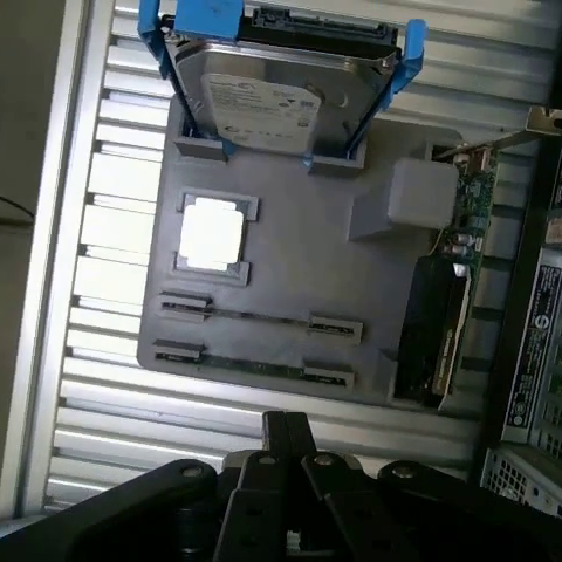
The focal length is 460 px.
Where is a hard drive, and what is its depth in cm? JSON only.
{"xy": [275, 81], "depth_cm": 21.5}
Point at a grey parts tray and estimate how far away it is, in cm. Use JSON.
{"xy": [299, 309], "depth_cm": 34.1}
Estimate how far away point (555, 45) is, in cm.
33.8
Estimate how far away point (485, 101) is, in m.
0.342
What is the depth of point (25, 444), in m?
0.363
